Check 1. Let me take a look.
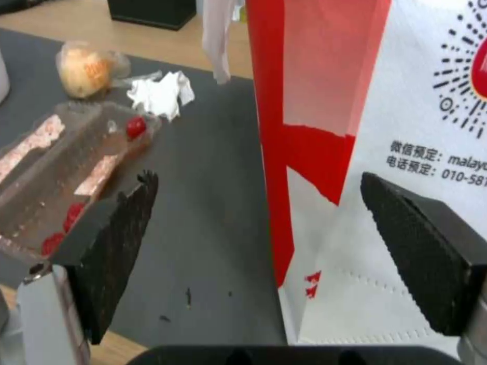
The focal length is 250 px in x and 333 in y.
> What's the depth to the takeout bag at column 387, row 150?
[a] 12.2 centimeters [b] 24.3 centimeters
a
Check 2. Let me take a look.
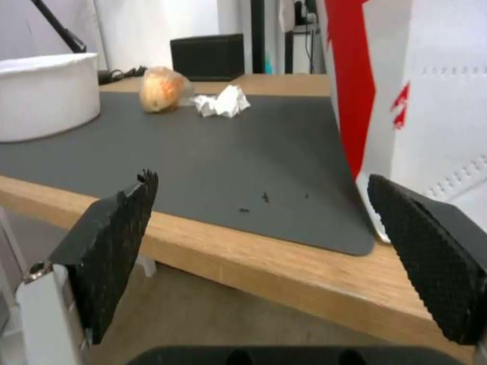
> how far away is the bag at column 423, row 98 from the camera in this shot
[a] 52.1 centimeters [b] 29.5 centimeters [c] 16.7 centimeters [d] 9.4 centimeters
c
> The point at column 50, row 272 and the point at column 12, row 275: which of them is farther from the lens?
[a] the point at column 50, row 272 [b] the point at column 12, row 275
b
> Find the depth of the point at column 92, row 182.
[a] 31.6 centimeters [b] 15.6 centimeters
a
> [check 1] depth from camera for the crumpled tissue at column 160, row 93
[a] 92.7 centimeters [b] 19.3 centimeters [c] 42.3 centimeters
c
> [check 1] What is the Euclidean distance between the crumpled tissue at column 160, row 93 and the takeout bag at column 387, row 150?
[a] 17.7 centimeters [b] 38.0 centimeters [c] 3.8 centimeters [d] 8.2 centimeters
b
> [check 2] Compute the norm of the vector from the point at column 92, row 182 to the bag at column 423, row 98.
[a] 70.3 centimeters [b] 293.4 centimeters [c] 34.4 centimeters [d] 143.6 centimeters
c
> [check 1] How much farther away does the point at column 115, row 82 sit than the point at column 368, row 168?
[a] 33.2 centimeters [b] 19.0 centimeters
a
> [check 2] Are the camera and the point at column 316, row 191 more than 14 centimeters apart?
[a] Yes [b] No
a
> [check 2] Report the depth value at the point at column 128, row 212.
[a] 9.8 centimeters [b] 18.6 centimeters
a
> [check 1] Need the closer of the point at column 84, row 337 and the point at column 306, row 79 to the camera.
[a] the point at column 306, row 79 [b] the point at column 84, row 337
b
